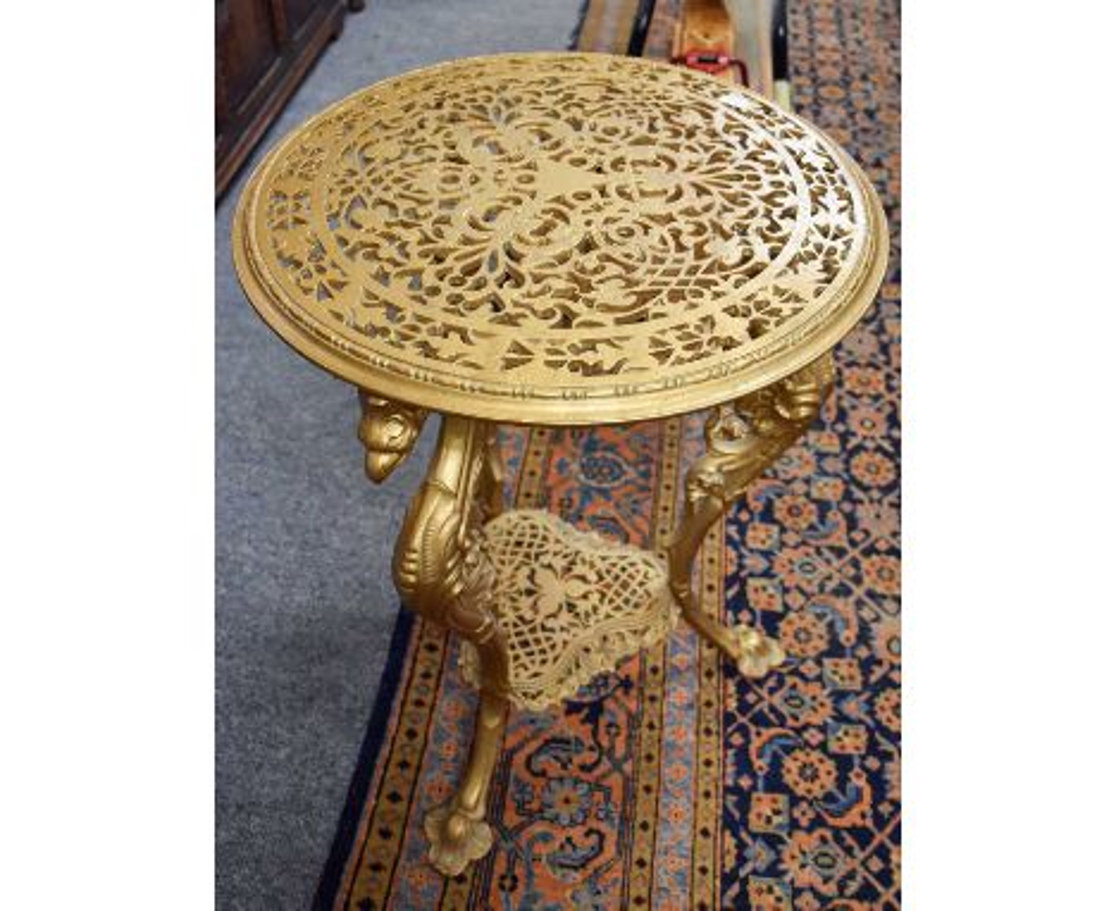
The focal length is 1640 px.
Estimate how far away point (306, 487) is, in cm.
269.1
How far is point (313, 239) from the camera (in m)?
1.865
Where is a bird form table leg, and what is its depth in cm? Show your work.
Pixel: (466, 611)
Opposite edges: (451, 416), (466, 864)
Size in the image = sqrt((466 - 451)^2 + (864 - 416)^2) = 448 px
True size: about 49.5 cm
Distance from the camera = focal length * true size / size in the image = 1640 * 49.5 / 448 = 181.2 cm
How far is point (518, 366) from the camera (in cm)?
170.2
